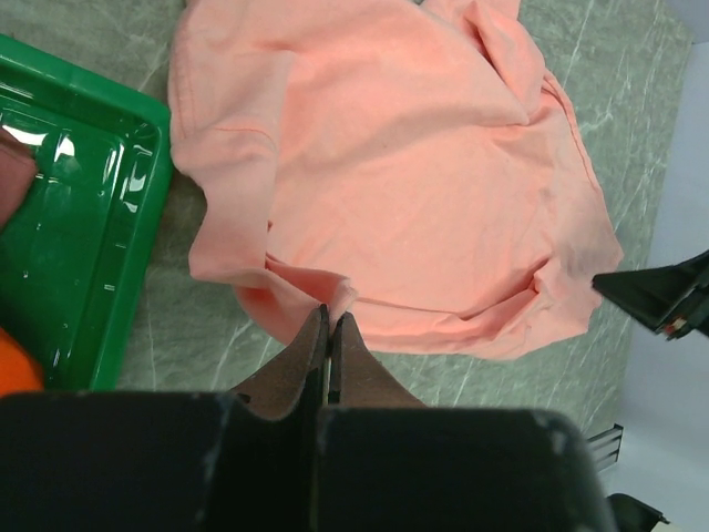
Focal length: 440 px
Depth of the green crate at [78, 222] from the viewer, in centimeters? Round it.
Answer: 24 centimeters
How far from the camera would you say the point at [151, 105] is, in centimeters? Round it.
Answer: 21 centimeters
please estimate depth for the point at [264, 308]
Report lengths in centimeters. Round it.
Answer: 19 centimeters
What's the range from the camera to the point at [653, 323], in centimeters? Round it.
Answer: 44 centimeters
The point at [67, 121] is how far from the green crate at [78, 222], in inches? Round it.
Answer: 2 inches
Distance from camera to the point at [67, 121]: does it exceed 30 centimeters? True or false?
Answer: false
